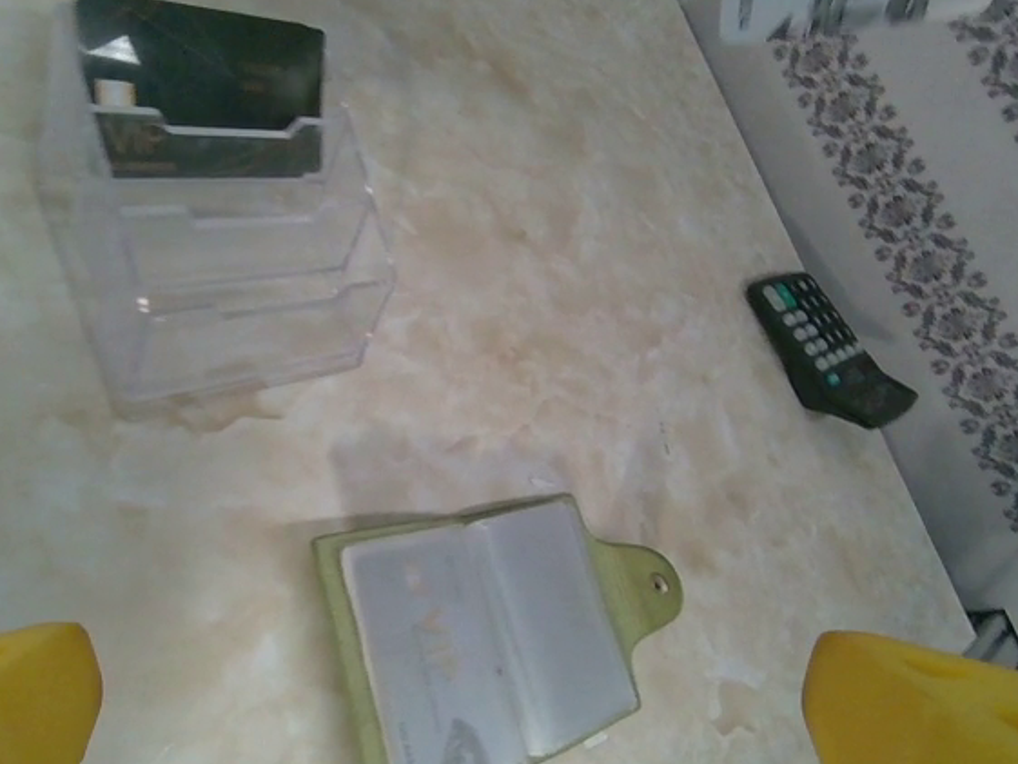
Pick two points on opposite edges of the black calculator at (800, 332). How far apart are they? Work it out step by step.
Physical size ~ 14.3 cm
Opposite edges: (756, 282), (882, 425)
Size in pixels = sqrt((882 - 756)**2 + (425 - 282)**2) = 191 px
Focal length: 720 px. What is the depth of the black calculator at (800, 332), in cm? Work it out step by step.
Depth = focal length * physical size / size in pixels = 720 * 14.3 / 191 = 53.9 cm
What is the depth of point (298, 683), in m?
0.248
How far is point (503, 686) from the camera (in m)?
0.280
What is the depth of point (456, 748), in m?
0.254
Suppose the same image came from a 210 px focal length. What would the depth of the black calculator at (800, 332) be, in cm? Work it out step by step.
Depth = focal length * physical size / size in pixels = 210 * 14.3 / 191 = 15.7 cm
